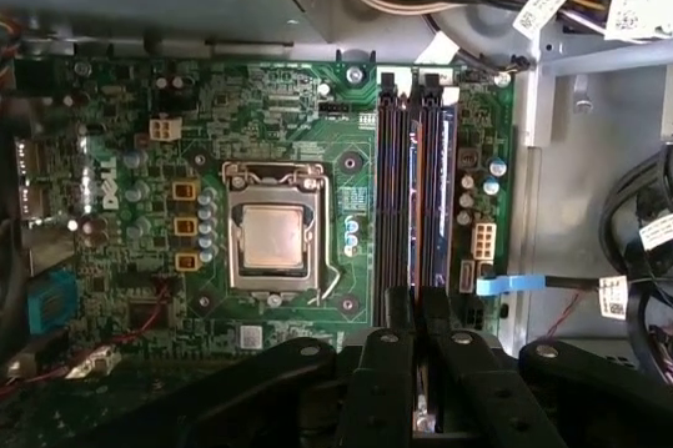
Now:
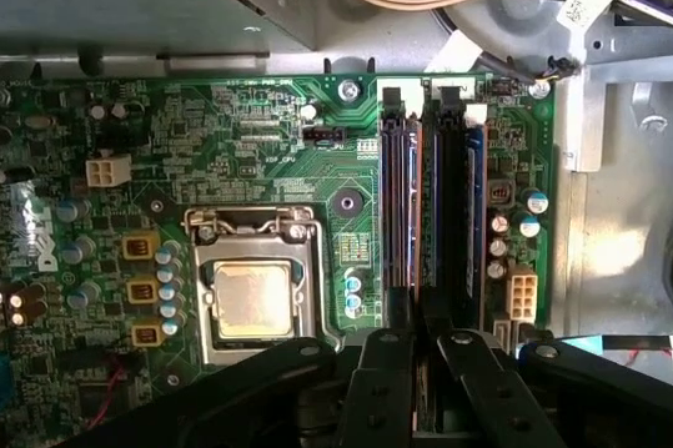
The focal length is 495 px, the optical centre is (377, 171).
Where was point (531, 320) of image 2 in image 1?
[490, 260]
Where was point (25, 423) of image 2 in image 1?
[84, 332]
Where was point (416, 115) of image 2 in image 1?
[405, 95]
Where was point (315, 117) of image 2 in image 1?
[328, 94]
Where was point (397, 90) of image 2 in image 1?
[392, 75]
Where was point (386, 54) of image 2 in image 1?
[385, 47]
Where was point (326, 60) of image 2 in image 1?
[338, 50]
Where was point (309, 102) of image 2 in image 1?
[323, 82]
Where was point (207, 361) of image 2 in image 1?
[233, 285]
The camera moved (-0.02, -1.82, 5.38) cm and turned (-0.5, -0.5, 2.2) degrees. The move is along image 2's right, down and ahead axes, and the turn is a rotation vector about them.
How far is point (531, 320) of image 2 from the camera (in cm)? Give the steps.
Same point in image 1: (490, 260)
Lens distortion: small
Corrected for the turn = (490, 260) rotated by (0.5, 0.5, -2.2) degrees = (498, 251)
Disparity in y = 251 - 320 = -69 px
Pixels from centre = 251 - 171 = 80 px
Depth = (focal length * move down - pixels from centre * move ahead) / disparity = (495 * (-1.82) - 80 * 5.38) / (-69) = (-900.9 - 430.4) / (-69) = -1331.3 / (-69) = 19.3 cm
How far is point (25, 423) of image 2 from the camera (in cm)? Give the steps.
Same point in image 1: (84, 332)
Lens distortion: small
Corrected for the turn = (84, 332) rotated by (0.5, 0.5, -2.2) degrees = (97, 337)
Disparity in y = 337 - 423 = -86 px
Pixels from centre = 337 - 171 = 166 px
Depth = (focal length * move down - pixels from centre * move ahead) / disparity = (495 * (-1.82) - 166 * 5.38) / (-86) = (-900.9 - 893.08) / (-86) = -1793.98 / (-86) = 20.9 cm
